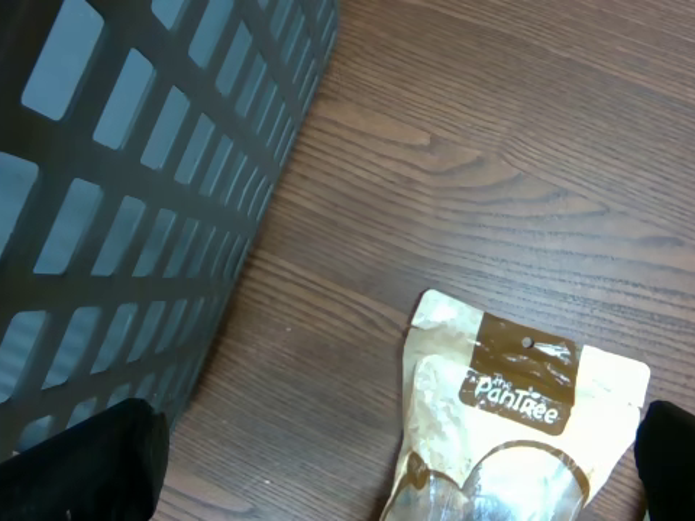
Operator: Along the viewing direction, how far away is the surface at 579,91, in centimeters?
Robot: 31.9 centimeters.
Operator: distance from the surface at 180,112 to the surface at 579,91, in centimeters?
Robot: 27.8 centimeters.
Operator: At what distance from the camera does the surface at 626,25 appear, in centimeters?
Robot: 31.9 centimeters.
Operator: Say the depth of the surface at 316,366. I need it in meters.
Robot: 0.328 meters.
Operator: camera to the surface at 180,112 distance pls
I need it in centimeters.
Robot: 16.4 centimeters.
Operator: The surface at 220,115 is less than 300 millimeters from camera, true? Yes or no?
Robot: Yes.
